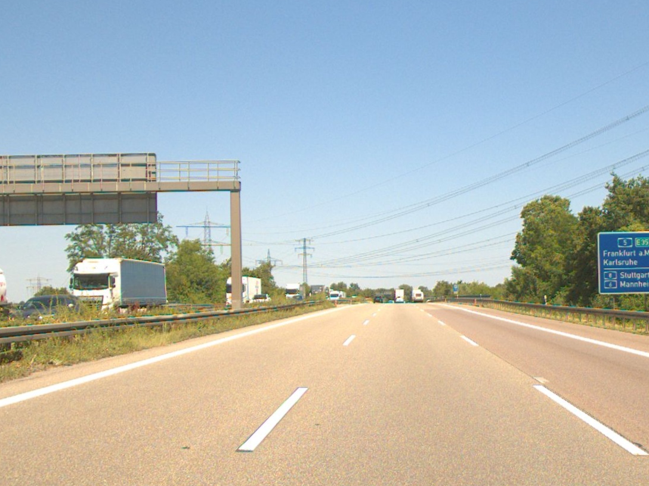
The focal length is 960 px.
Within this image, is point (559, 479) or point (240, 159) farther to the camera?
point (240, 159)

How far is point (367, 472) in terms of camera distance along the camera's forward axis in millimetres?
8020

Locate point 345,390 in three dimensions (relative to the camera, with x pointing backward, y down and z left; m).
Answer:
(-14.67, 2.15, -0.31)

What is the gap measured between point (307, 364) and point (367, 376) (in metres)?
2.79

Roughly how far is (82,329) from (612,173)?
4735cm

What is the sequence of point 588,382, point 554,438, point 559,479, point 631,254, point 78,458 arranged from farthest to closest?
1. point 631,254
2. point 588,382
3. point 554,438
4. point 78,458
5. point 559,479

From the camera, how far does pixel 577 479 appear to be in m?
7.60

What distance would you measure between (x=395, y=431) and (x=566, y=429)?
73.9 inches

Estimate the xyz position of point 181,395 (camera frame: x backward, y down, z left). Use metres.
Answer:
(-14.14, 2.11, 2.06)

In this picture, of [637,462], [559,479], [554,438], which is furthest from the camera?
[554,438]

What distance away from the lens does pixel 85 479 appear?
7900 millimetres

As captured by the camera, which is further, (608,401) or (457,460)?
(608,401)

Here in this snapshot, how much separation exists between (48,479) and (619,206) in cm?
5803

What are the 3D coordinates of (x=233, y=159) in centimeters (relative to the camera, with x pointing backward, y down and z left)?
(-5080, -409, 467)

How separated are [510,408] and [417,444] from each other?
9.93 ft

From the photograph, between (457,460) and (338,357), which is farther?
(338,357)

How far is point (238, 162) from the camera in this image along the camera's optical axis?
169 feet

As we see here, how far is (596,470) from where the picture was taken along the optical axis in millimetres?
7972

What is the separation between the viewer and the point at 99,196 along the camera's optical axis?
52.2 metres

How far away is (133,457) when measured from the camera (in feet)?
29.2

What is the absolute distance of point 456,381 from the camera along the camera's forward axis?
15.9 meters

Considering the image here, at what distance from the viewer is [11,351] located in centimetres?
1992

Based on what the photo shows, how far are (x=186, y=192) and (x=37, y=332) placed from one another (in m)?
30.2
